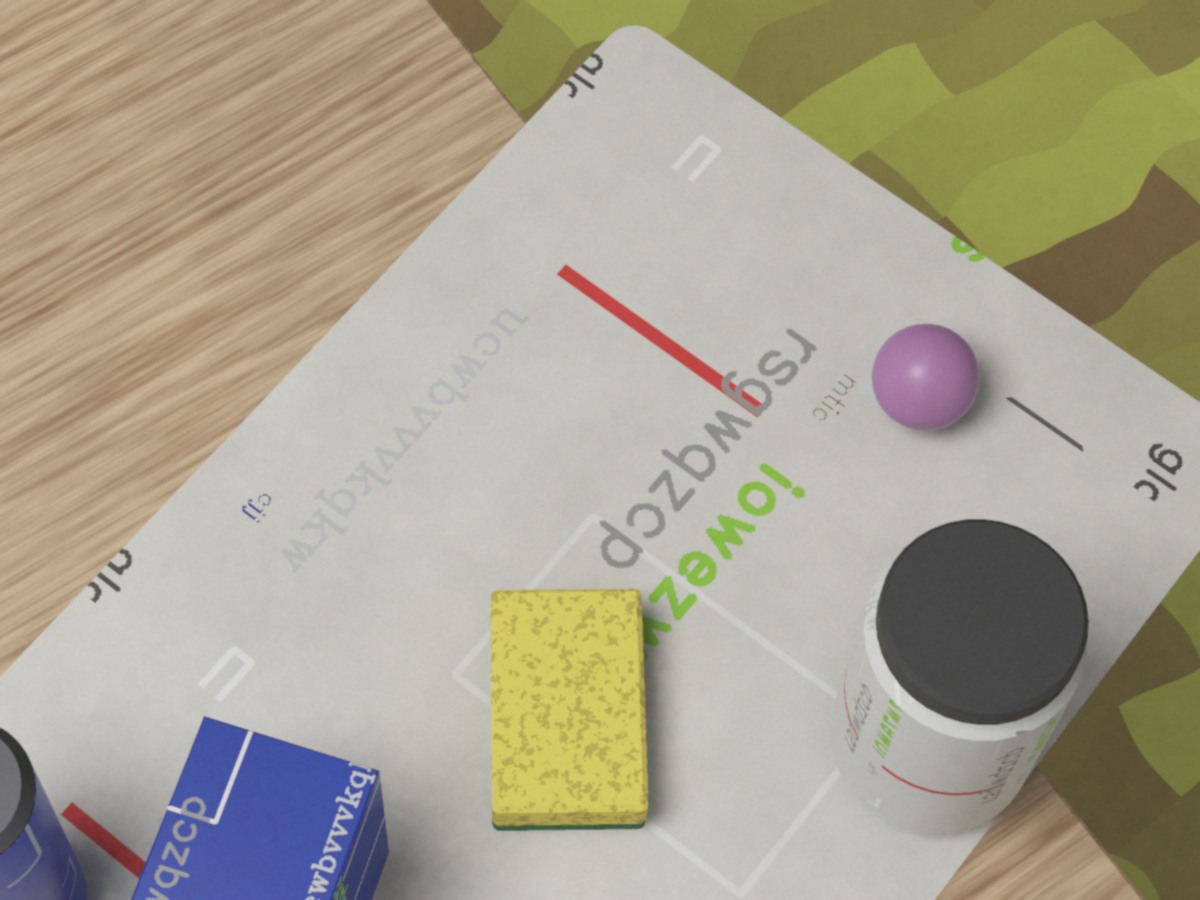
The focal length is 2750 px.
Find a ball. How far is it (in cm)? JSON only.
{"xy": [925, 377], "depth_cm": 107.5}
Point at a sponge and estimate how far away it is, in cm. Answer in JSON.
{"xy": [568, 710], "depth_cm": 102.8}
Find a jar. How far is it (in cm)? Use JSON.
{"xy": [958, 675], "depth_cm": 92.4}
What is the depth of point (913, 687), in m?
0.93
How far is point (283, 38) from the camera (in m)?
1.18
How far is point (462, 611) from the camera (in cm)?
107.0
